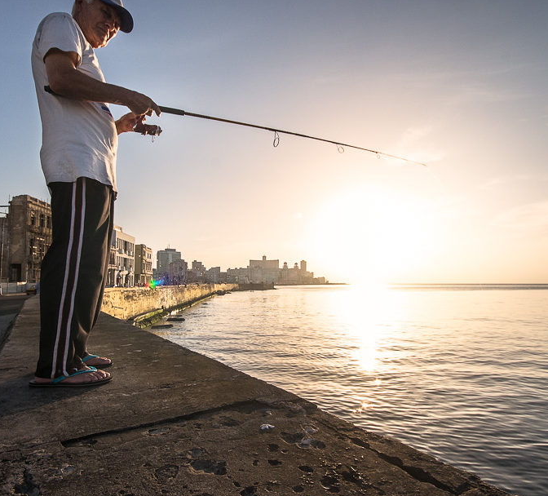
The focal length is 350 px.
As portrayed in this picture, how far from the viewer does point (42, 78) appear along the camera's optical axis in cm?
219

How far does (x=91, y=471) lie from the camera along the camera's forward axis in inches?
41.2

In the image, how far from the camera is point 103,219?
226cm

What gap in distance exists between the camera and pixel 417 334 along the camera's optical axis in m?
14.9

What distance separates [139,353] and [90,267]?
1046mm

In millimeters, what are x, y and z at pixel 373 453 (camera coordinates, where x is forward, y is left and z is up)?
(1211, -343, -718)

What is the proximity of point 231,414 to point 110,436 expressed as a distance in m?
0.49

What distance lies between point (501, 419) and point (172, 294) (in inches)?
1115

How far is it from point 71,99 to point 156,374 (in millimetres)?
1817

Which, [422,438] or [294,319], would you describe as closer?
[422,438]

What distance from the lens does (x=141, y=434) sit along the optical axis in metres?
1.31

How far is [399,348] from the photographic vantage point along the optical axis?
11083 mm

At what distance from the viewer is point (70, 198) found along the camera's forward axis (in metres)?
2.10

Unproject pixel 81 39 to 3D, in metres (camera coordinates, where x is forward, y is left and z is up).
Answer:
(2.20, 1.22, 1.32)

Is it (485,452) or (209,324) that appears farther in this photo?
(209,324)

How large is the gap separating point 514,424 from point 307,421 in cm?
475

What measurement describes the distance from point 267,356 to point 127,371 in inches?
280

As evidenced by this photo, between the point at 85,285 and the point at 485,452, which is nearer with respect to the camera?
the point at 85,285

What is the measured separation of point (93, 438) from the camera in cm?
128

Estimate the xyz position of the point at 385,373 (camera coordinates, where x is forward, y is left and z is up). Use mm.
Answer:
(7571, -2400, -2721)

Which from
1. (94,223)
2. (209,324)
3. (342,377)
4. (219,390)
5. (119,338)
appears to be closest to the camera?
(219,390)

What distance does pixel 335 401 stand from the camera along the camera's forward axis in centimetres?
531

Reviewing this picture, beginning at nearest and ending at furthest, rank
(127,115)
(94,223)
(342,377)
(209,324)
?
(94,223), (127,115), (342,377), (209,324)
